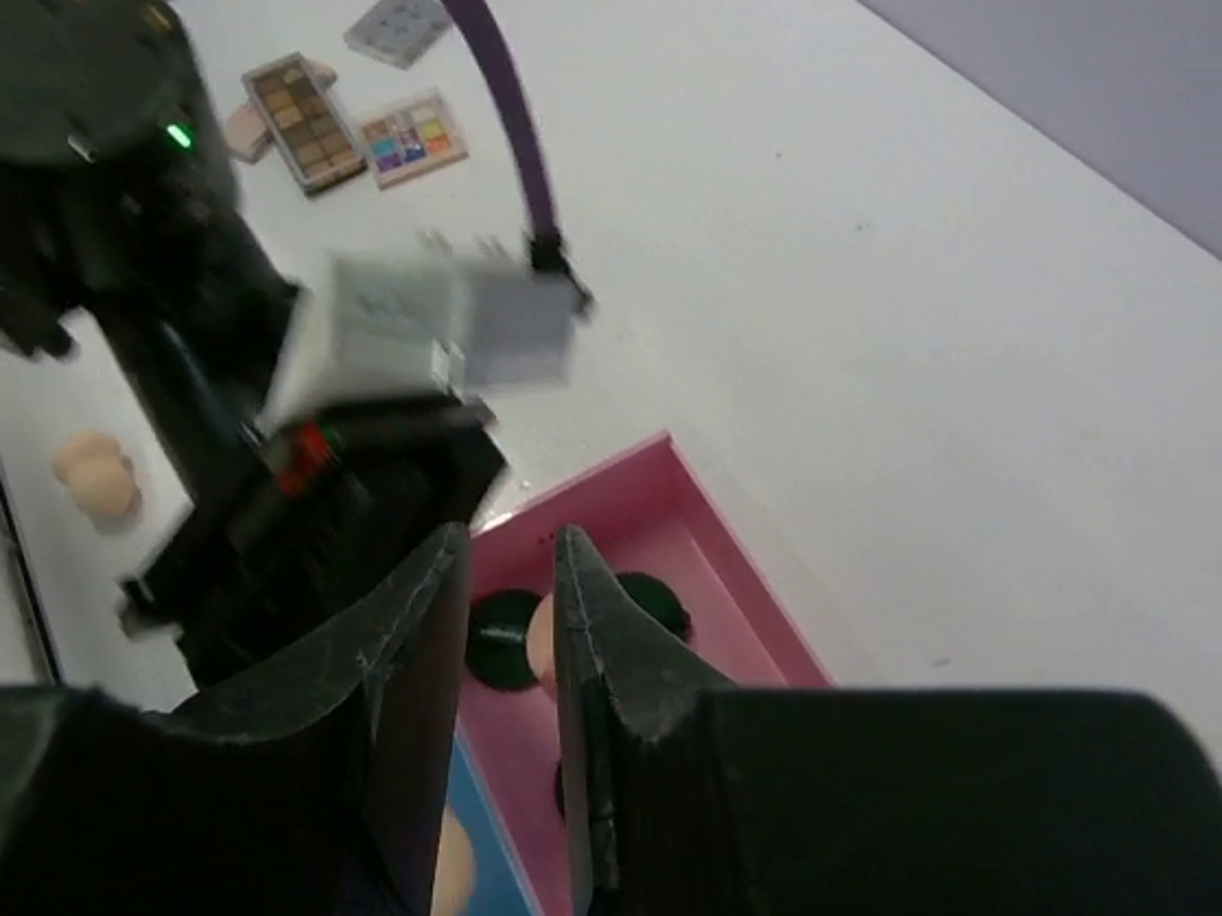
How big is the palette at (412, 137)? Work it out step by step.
Actual size ≈ 6.7 cm
Edges: (370, 154), (454, 122)
Size in pixels = √((454 - 370)² + (154 - 122)²) = 90 px
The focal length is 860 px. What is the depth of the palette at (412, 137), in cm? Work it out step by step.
Distance from the camera = focal length · actual size / size in pixels = 860 · 6.7 / 90 = 64.0 cm
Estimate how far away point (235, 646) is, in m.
0.229
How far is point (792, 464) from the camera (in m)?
0.479
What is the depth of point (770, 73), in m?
0.627
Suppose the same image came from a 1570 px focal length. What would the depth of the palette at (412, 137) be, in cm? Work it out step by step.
Distance from the camera = focal length · actual size / size in pixels = 1570 · 6.7 / 90 = 116.9 cm
